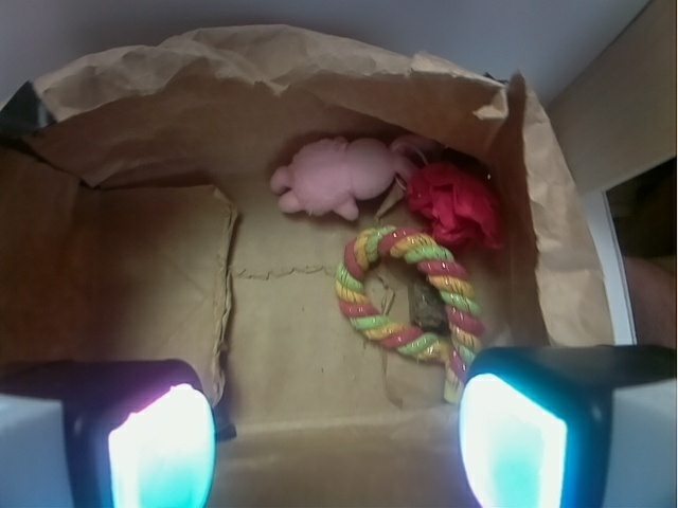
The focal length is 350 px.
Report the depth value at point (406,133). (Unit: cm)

The depth of point (406,133) is 22.5cm.

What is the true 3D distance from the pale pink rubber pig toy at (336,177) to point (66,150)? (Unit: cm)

The 3D distance between the pale pink rubber pig toy at (336,177) and point (66,150) comes to 15.0cm.

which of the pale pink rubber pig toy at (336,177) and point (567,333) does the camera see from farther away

For the pale pink rubber pig toy at (336,177) versus point (567,333), the deeper object is the pale pink rubber pig toy at (336,177).

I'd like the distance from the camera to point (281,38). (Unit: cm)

From the viewpoint of this photo, point (281,38) is 14.5cm away.

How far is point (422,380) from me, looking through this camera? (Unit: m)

Point (422,380) appears at a camera distance of 0.227m.

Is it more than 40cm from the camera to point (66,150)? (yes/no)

no

